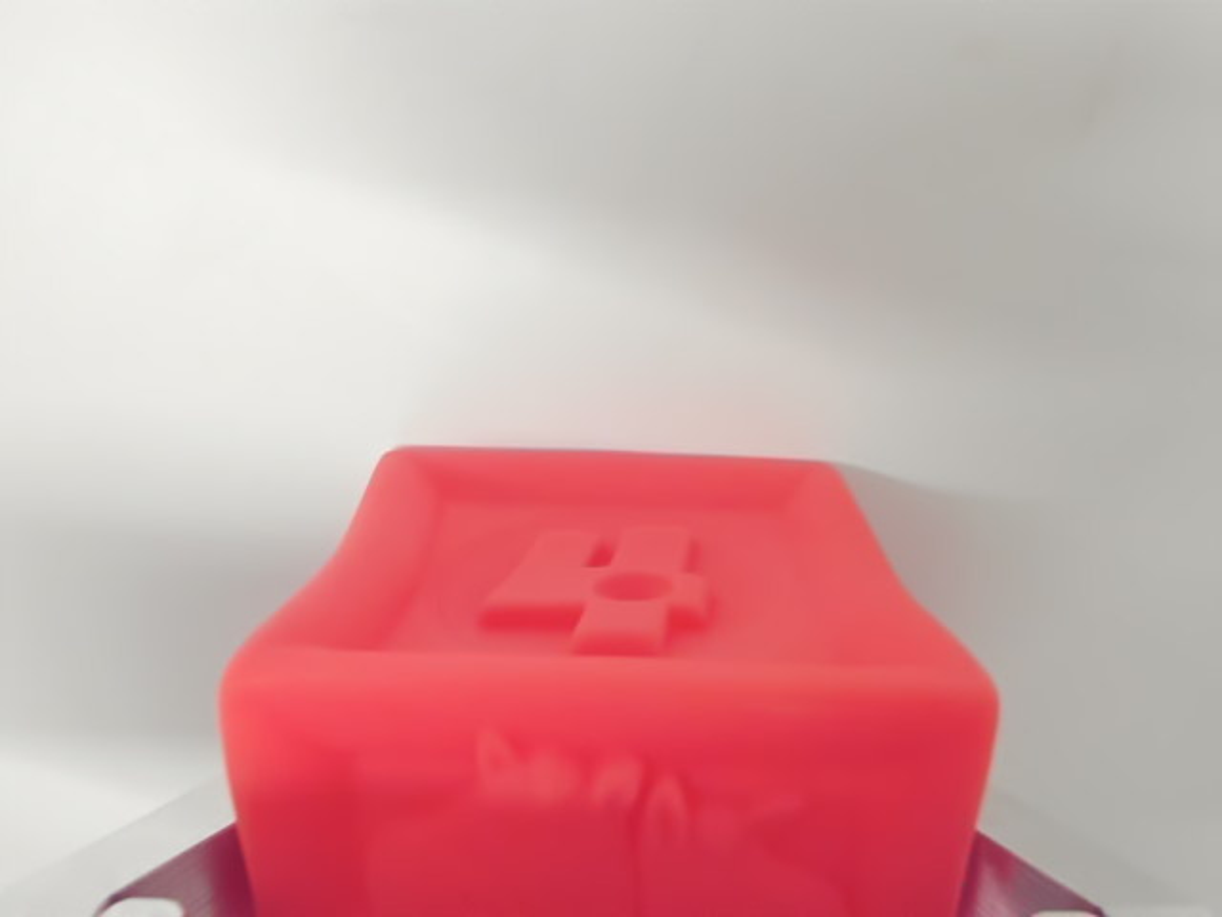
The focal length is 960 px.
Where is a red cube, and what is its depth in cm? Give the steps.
Position in the image: (569, 682)
Endpoints: (224, 682), (990, 682)
Apparent span = 990 - 224 = 766 px
Physical span ≈ 5.5 cm
Distance from the camera = focal length × physical span / apparent span = 960 × 5.5 / 766 = 6.9 cm
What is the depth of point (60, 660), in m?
0.123
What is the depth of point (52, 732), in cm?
12.6
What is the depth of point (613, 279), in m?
0.109
